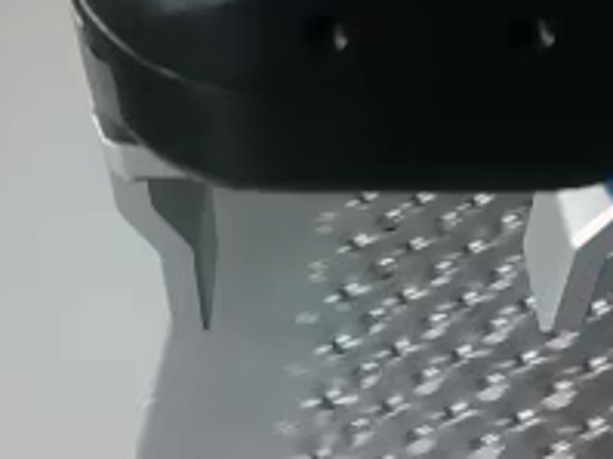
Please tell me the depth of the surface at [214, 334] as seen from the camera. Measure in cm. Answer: Estimated at 32.1 cm.
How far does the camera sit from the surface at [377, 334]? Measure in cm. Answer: Depth: 30.7 cm.
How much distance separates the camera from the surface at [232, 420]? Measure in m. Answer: I'd estimate 0.302 m.
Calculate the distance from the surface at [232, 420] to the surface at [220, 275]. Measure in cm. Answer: Estimated: 5.6 cm.
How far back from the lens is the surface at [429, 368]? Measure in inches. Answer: 11.7 in or so.
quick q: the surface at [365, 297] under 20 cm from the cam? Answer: no
